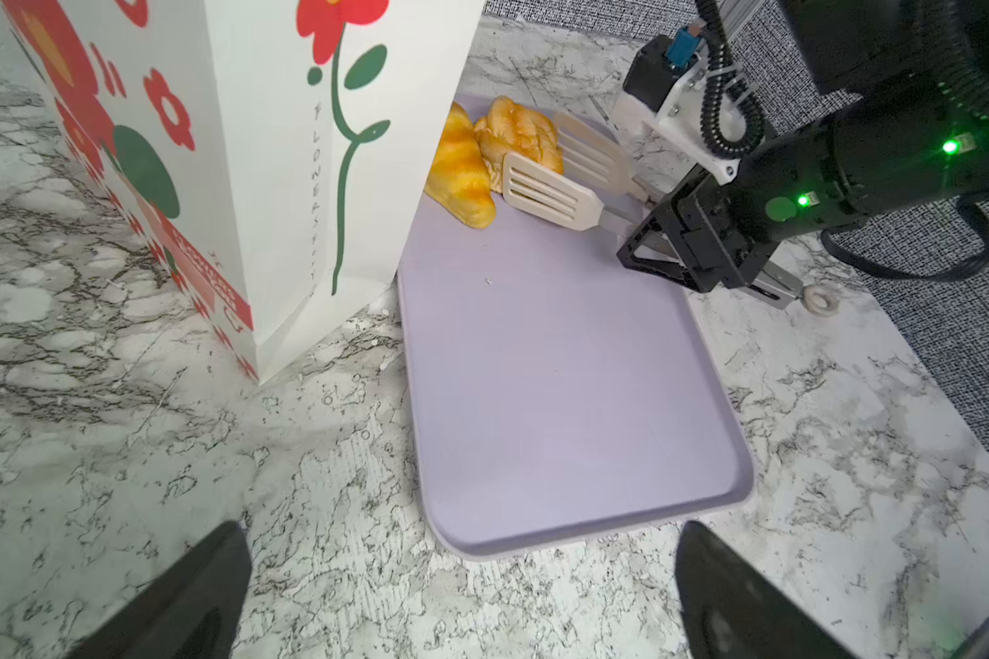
How far do I shift left or right to line up with the white paper bag at (280, 98) (cm)? No need to be exact. Digits only. Use signs: + is right.
-5

Does the hand's line of travel pass the ridged croissant at (457, 180) at a distance of 3cm or less? Yes or no?
Yes.

From the end effector's own viewpoint, up or down to point at the white paper bag at (280, 98)?
up

